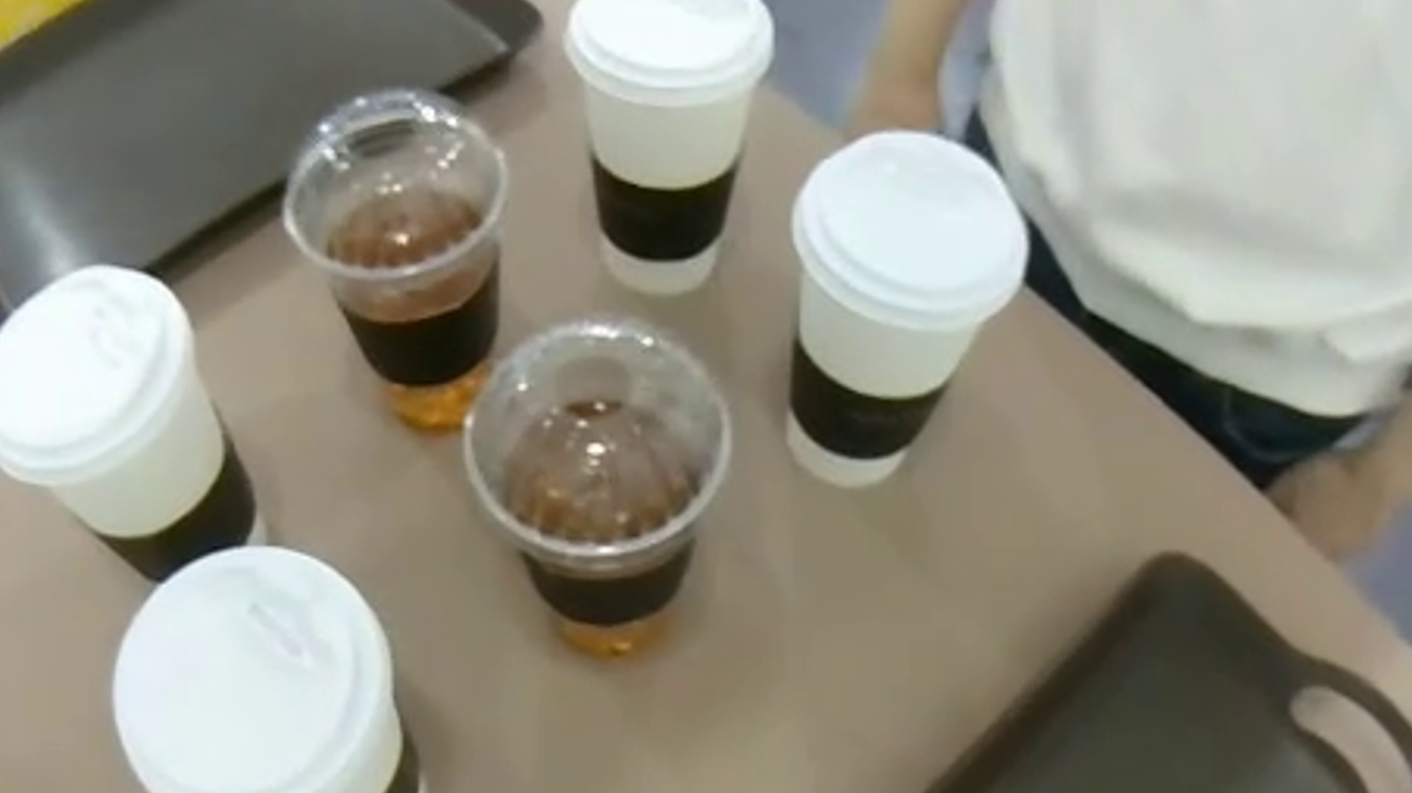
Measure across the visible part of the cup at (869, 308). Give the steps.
Actual span ≈ 7.6 cm
Edges: (801, 306), (995, 312)
Span in pixels = √((995 − 801)² + (312 − 306)²) = 194 px
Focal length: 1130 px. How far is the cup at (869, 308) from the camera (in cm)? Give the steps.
Distance from the camera = focal length × actual span / span in pixels = 1130 × 7.6 / 194 = 44.3 cm
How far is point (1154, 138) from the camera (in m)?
0.535
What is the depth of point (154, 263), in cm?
56.5
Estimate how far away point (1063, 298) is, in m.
0.684
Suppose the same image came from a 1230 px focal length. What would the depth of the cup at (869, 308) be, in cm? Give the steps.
Distance from the camera = focal length × actual span / span in pixels = 1230 × 7.6 / 194 = 48.2 cm
